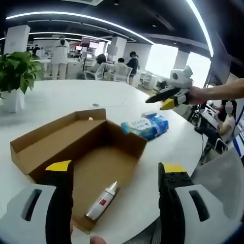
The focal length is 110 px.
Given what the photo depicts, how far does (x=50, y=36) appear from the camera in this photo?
3.46 m

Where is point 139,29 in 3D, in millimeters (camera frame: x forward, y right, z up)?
(3681, 977, 4357)

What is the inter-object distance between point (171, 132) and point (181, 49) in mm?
5538

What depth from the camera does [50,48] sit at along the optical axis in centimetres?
370.2

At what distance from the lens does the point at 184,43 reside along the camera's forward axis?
3.53m

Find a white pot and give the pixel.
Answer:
(13, 102)

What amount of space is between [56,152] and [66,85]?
2.490 ft

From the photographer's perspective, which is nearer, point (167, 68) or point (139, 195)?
point (139, 195)

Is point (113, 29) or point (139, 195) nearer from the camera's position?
point (139, 195)

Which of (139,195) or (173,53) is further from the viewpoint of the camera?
(173,53)

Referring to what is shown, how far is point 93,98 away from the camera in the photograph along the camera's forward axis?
0.69 m

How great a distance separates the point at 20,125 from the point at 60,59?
2.48 metres

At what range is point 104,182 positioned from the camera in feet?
0.84

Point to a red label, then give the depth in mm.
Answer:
(102,201), 187 mm

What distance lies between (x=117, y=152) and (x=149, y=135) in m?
0.16

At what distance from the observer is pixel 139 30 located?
372.8 centimetres

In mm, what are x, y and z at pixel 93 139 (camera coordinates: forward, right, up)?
(324, -89, -55)

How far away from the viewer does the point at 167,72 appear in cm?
465.4

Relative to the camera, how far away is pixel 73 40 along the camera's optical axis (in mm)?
4322
